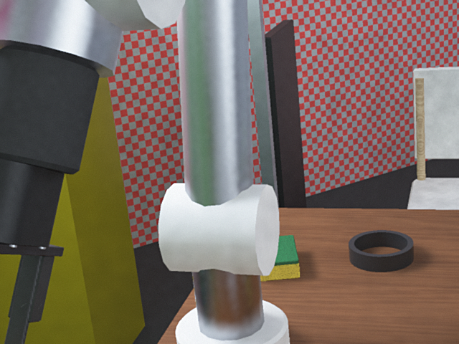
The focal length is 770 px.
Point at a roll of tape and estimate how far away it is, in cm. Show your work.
Pixel: (381, 260)
Edge pixels: (348, 251), (413, 251)
Size in the image = 413 − 348 = 65 px
Actual size ≈ 9.0 cm
Depth = focal length × actual size / size in the image = 770 × 9.0 / 65 = 106.6 cm
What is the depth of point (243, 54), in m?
0.82
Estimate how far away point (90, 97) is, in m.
0.45
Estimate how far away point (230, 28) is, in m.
0.80
